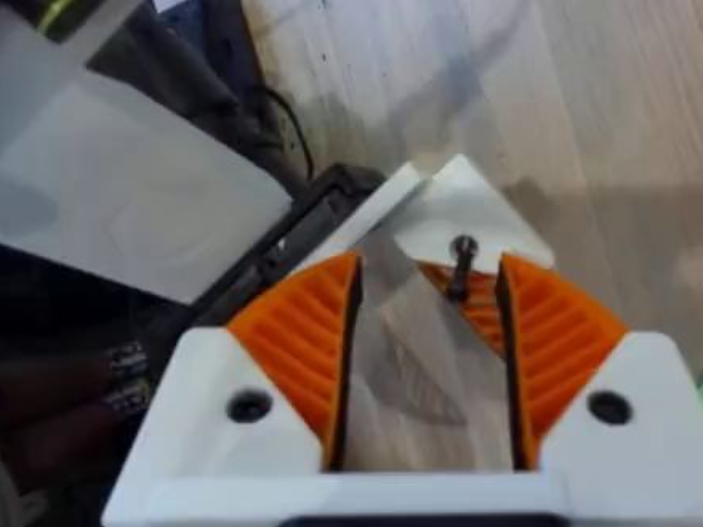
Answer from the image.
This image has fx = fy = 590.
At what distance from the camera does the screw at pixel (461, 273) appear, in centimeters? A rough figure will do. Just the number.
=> 21
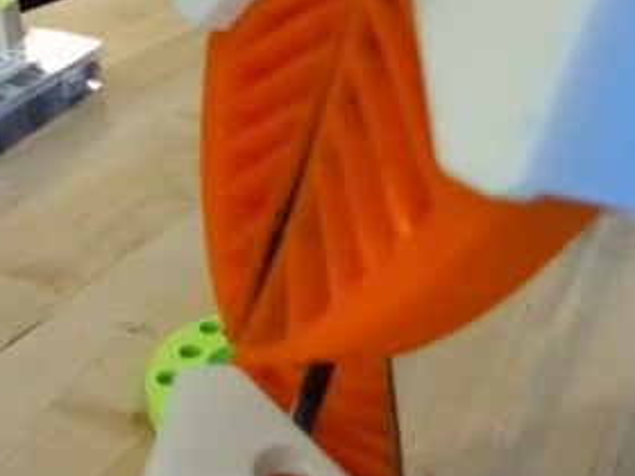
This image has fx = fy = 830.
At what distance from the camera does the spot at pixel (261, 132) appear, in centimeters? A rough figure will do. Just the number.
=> 11
